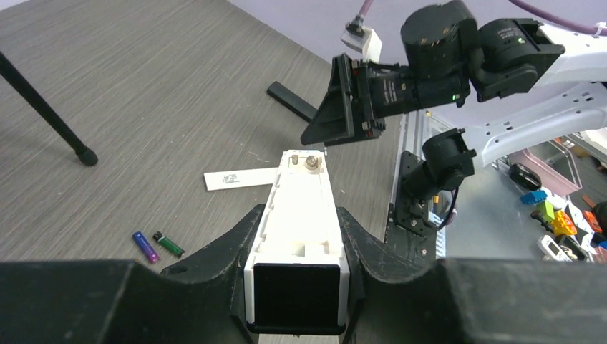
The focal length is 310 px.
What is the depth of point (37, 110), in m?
0.313
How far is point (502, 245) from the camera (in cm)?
65.3
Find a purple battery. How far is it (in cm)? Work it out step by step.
Pixel: (142, 243)
Endpoints: (134, 232), (156, 262)
Size in pixels = √((156 − 134)² + (262 − 232)²) = 37 px
Actual size ≈ 4.4 cm
Depth = focal length × actual size ÷ size in pixels = 310 × 4.4 ÷ 37 = 36.9 cm
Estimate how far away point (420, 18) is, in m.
0.324
